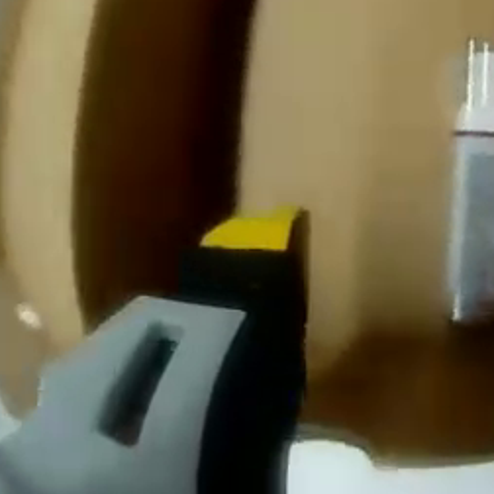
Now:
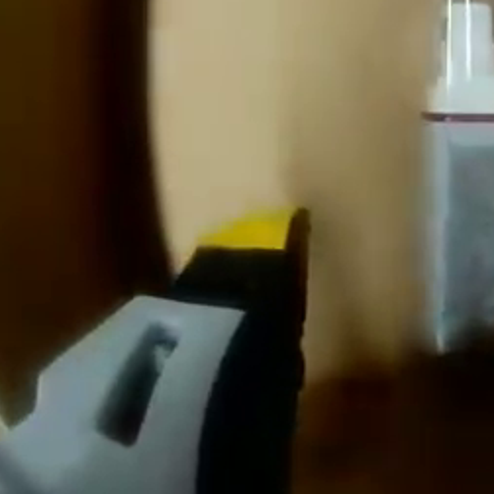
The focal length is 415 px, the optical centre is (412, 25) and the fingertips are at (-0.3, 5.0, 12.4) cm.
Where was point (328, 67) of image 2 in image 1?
[385, 90]
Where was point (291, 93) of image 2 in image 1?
[357, 108]
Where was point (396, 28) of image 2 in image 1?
[436, 64]
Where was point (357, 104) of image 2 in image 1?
[405, 120]
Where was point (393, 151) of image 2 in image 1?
[429, 157]
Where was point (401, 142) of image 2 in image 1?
[435, 150]
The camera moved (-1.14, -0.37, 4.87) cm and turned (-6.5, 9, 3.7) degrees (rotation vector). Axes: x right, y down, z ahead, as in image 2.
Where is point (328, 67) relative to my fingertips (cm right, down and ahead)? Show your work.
Same point in image 1: (385, 90)
Lens distortion: small
Without the rotation = (385, 90) rotated by (6.5, -9, -3.7) degrees = (322, 47)
Parallax in y = 47 - 67 = -20 px
Pixels from centre = 47 - 25 = 22 px
Depth = (focal length × move down - pixels from centre × move ahead) / parallax = (415 × (-0.37) - 22 × 4.87) / (-20) = (-153.55 - 107.14) / (-20) = -260.69 / (-20) = 13.0 cm
Right of the camera = (x - centre x) × depth / focal length = (328 - 412) × 13.0 / 415 = -2.6 cm
Down from the camera = (y - centre y) × depth / focal length = (67 - 25) × 13.0 / 415 = 1.3 cm
From the fingertips = (right, down, depth) - fingertips = (-2.6, 1.3, 13.0) - (-0.3, 5.0, 12.4) = (-2.3, -3.7, 0.6) cm
Is that point where the fingertips would close? no
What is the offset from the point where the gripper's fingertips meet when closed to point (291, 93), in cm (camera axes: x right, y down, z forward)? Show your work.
Same point in image 1: (357, 108)
Lens distortion: small
Without the rotation = (357, 108) rotated by (6.5, -9, -3.7) degrees = (294, 67)
Parallax in y = 67 - 93 = -26 px
Pixels from centre = 67 - 25 = 42 px
Depth = (focal length × move down - pixels from centre × move ahead) / parallax = (415 × (-0.37) - 42 × 4.87) / (-26) = (-153.55 - 204.54) / (-26) = -358.09 / (-26) = 13.8 cm
Right of the camera ≈ -4.2 cm
Down from the camera ≈ 2.3 cm
From the fingertips = (right, down, depth) - fingertips = (-4.2, 2.3, 13.8) - (-0.3, 5.0, 12.4) = (-3.9, -2.7, 1.4) cm
Is that point where the fingertips would close? no
